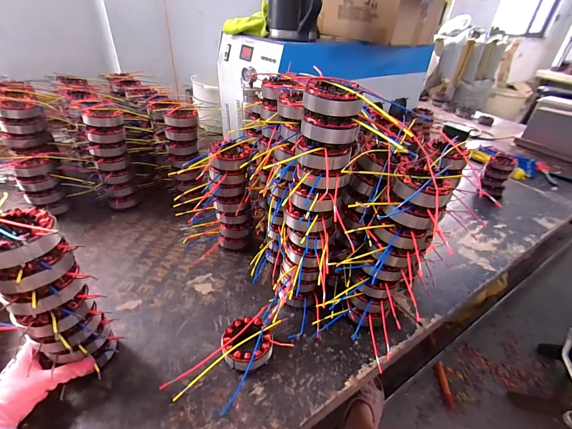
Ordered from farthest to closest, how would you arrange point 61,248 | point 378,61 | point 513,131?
point 513,131
point 378,61
point 61,248

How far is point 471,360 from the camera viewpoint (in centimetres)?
105.8

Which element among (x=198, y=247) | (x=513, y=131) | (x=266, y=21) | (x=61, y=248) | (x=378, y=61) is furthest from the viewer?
(x=513, y=131)

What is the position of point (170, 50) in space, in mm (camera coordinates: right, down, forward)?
(-532, -753, 1389)

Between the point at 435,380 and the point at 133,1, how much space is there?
1857mm

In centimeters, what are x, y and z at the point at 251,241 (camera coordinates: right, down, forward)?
(-8.8, 7.1, 75.5)

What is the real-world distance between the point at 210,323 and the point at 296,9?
2.697 ft

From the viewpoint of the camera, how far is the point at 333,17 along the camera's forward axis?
3.226 feet

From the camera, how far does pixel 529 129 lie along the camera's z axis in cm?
133.8

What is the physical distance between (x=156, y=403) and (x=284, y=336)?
228mm

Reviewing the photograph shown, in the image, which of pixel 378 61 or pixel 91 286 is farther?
pixel 378 61

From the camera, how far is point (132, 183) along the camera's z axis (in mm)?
856

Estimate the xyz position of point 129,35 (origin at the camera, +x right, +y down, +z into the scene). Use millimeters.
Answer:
(-666, -761, 1293)

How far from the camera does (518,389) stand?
38.64 inches

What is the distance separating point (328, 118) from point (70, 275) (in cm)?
40.8

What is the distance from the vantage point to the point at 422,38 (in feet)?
3.053

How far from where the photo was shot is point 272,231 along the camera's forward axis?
0.650 m

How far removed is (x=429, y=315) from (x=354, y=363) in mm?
215

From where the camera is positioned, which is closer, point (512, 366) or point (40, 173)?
point (40, 173)

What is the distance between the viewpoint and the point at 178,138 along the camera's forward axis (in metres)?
0.791

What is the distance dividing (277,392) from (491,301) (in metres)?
1.062

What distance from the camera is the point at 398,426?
95.0 cm

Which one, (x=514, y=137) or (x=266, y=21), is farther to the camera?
(x=514, y=137)
